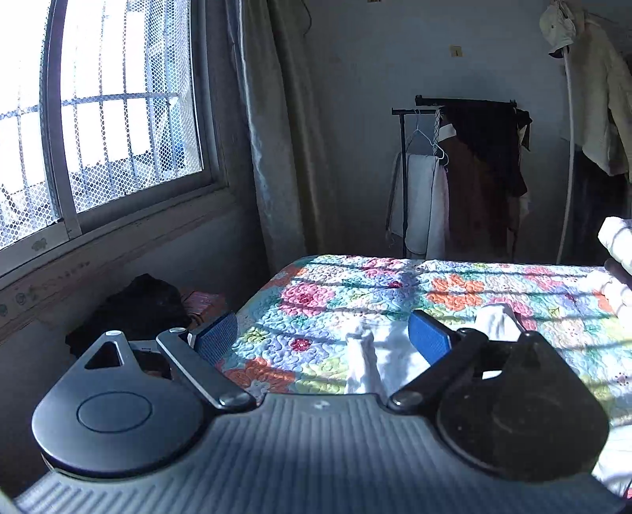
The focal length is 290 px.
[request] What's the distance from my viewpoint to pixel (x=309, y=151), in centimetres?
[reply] It's about 123.8 centimetres away.
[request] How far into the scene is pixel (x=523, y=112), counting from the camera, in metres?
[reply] About 0.889 metres from the camera.
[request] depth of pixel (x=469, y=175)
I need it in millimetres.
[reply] That's 1036 millimetres.
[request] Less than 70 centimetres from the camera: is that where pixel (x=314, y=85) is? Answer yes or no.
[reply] no
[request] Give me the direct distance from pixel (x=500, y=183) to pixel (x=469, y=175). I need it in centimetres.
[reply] About 13.8 centimetres, straight-line.
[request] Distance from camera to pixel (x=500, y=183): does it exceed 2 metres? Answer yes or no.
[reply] no
